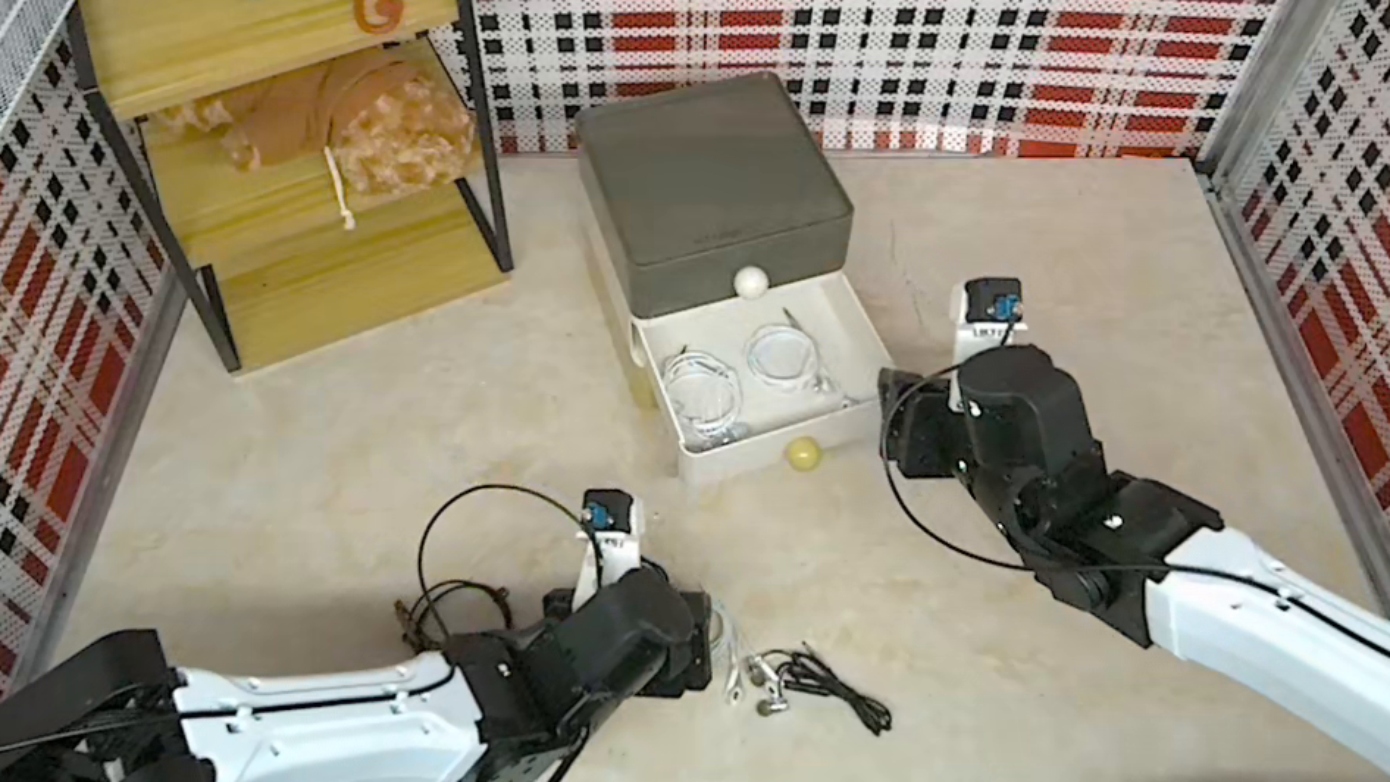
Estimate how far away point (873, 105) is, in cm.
125.7
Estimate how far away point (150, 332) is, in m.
1.152
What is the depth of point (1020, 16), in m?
1.150
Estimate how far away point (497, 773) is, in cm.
60.8
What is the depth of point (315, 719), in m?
0.518
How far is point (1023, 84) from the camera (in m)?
1.222
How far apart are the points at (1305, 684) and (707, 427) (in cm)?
49.7
